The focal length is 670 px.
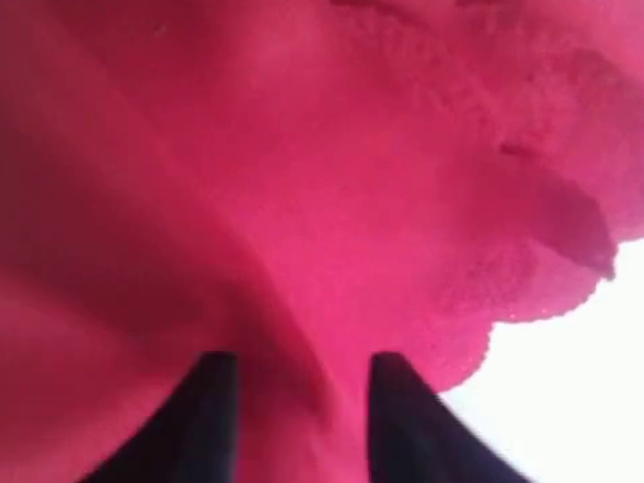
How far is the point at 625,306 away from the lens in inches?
6.94

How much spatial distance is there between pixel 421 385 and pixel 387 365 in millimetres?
10

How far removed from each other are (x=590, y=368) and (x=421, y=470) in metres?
0.12

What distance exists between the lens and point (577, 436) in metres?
0.20

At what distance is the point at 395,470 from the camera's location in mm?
93

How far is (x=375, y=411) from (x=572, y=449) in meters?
0.12

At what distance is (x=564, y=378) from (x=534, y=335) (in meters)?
0.02

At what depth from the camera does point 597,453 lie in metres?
0.20

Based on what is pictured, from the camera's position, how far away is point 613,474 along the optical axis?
0.677 ft

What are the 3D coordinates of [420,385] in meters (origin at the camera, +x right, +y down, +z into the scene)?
(0.015, 0.022, 0.102)

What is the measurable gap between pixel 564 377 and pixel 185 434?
0.13m

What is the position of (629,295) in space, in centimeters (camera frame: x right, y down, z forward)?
(7.8, 1.4, 17.5)

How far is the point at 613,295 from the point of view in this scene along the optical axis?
0.17m

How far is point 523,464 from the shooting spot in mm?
201

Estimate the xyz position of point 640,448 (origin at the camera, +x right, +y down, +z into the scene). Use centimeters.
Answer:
(9.2, 6.0, 20.2)

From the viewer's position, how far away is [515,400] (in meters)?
0.19

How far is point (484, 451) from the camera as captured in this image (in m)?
0.09

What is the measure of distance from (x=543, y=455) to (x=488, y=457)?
12.9cm
